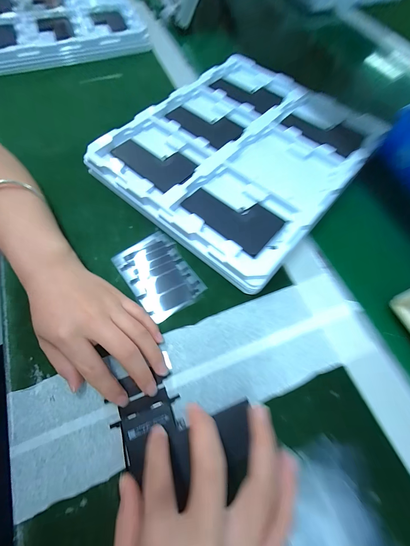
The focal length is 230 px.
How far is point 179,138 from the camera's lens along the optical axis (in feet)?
1.051

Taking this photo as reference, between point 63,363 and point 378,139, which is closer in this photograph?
point 63,363

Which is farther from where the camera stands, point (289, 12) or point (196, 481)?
point (289, 12)

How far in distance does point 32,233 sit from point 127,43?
47.2 cm

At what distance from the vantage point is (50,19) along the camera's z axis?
1.518ft

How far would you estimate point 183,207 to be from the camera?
27.3 cm

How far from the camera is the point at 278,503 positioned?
0.138 meters

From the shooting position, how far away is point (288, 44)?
833mm

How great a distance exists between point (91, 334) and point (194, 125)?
13.16 inches

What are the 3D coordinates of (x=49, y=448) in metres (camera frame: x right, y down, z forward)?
(-0.129, 0.146, 0.193)

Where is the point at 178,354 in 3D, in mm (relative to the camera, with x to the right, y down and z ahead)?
(-25, 80, 227)

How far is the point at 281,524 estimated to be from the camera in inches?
5.26

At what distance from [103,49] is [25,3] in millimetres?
205

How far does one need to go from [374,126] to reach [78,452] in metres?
0.537

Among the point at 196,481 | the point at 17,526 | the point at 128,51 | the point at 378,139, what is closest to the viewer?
the point at 196,481

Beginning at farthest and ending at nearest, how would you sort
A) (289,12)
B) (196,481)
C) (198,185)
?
1. (289,12)
2. (198,185)
3. (196,481)

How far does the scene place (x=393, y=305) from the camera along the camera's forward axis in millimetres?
235

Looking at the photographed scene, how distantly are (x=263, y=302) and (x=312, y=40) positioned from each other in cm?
112.1

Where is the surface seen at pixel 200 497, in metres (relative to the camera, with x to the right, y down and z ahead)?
(-0.002, 0.124, 0.128)

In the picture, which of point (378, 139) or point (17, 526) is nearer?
point (17, 526)

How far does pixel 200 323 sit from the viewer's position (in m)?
0.241

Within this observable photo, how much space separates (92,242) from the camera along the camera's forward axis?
0.276 metres

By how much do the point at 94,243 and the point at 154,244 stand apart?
2.79 inches
